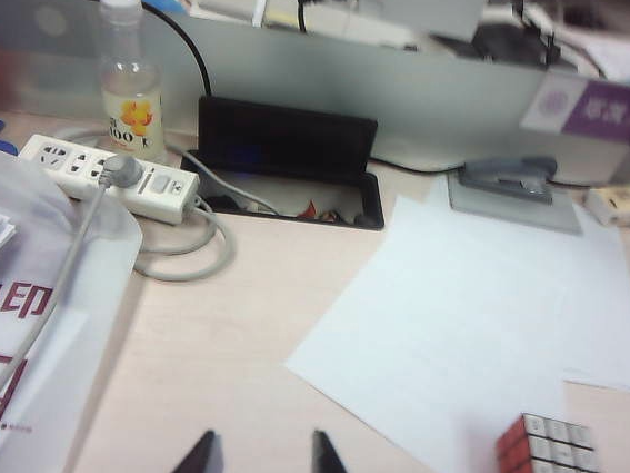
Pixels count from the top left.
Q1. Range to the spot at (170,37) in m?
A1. 0.593

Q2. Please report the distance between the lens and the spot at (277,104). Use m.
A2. 0.666

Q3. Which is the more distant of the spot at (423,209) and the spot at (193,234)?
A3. spot at (423,209)

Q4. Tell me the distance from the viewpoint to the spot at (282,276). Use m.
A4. 0.557

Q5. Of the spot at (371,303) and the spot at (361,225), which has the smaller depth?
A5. spot at (371,303)

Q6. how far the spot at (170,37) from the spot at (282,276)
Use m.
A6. 0.310

